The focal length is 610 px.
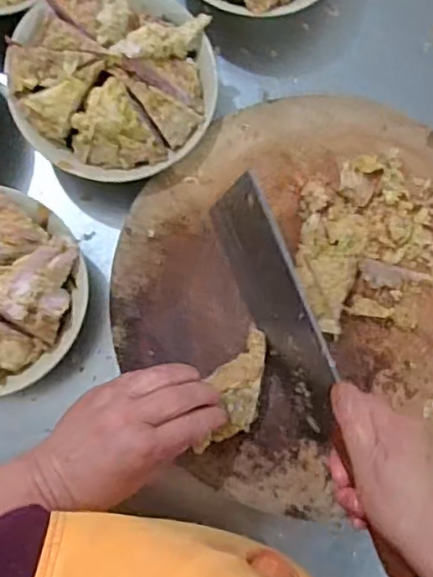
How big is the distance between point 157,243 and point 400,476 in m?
0.26

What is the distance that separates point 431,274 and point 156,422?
261 millimetres

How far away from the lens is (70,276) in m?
0.48

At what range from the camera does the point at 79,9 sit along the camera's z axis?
1.638 ft

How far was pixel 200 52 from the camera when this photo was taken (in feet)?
1.67

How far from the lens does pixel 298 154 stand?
51.6 centimetres

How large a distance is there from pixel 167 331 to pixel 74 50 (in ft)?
0.74

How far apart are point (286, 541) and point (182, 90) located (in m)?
0.38

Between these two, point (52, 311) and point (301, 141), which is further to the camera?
point (301, 141)

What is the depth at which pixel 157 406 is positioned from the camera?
410mm

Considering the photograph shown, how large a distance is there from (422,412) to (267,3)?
35.7 cm

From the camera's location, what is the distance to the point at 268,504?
472 mm

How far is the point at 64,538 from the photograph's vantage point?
25.9 centimetres

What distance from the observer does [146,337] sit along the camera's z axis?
48.3 cm

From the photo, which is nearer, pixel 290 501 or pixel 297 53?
pixel 290 501

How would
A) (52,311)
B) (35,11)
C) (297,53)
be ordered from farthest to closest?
(297,53) → (35,11) → (52,311)

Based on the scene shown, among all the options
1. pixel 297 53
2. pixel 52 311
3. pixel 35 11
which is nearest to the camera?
pixel 52 311

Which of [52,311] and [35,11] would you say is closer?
[52,311]

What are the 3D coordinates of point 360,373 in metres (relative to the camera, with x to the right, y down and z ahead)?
(0.119, 0.071, 0.494)

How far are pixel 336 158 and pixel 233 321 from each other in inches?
6.38

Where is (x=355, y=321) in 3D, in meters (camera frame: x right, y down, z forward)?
(0.116, 0.029, 0.502)

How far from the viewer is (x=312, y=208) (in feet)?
1.65

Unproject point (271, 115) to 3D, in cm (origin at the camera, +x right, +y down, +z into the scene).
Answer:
(4.8, -14.4, 52.3)
